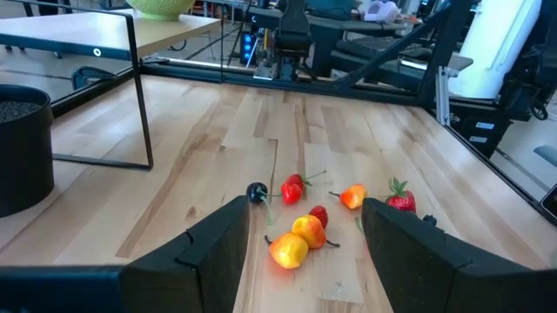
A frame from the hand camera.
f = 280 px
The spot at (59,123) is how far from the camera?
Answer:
around 43.7 centimeters
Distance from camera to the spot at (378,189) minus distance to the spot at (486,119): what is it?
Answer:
around -43.5 centimeters
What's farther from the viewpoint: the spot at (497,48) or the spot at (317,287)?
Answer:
the spot at (497,48)
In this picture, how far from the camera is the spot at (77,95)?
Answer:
around 49.1 centimeters
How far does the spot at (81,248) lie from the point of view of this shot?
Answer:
around 24.9 centimeters
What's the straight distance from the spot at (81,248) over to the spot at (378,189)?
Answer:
around 34.7 centimeters
